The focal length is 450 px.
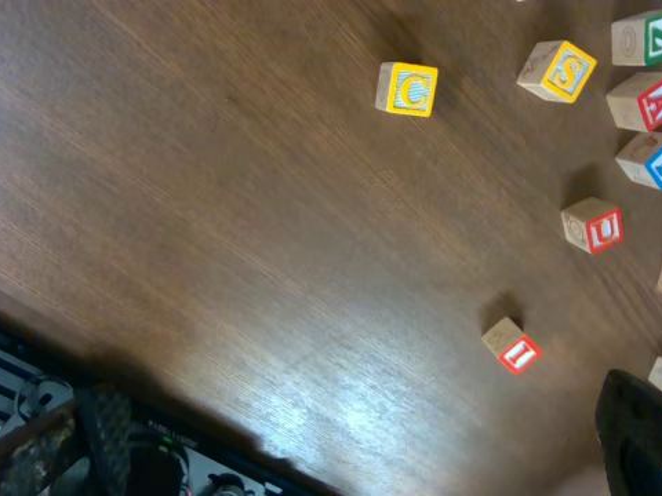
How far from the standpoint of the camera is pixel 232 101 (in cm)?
29.1

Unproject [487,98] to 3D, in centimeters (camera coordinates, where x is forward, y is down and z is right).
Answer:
(31.5, -10.7, 11.2)

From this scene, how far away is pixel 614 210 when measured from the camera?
13.04 inches

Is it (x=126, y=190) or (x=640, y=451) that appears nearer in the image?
(x=640, y=451)

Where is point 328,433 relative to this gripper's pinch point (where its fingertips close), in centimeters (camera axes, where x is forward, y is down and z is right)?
(31.3, 13.5, -0.5)

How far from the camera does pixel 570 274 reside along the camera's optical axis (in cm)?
38.3

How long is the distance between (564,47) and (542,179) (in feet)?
0.33

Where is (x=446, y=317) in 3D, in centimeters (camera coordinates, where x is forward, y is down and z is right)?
(37.9, 6.0, 9.9)

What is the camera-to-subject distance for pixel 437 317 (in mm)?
378

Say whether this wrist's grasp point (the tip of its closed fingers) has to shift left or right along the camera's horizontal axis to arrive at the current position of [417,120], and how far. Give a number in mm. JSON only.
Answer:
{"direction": "right", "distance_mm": 58}

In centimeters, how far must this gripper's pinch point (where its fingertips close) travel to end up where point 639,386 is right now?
5.6

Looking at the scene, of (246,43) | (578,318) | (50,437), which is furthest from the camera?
(578,318)

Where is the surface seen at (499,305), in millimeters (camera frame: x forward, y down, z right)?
(383, 50, 147)

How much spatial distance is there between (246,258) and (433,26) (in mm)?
205

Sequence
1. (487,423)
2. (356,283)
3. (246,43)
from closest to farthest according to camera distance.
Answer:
(246,43), (356,283), (487,423)

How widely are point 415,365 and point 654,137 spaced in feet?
0.86

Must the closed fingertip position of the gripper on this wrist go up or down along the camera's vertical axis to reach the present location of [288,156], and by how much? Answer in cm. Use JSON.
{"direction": "up", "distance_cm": 9.7}

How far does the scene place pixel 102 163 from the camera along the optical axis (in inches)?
11.58

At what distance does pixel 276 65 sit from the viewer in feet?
0.94

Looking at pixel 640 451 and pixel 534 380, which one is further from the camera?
pixel 534 380

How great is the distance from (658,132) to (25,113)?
0.44 metres

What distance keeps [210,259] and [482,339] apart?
9.55 inches

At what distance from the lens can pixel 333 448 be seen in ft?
1.36

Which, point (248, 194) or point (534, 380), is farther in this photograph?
point (534, 380)

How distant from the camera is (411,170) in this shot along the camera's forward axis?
326 millimetres

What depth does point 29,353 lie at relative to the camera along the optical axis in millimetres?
327

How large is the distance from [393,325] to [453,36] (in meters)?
0.22
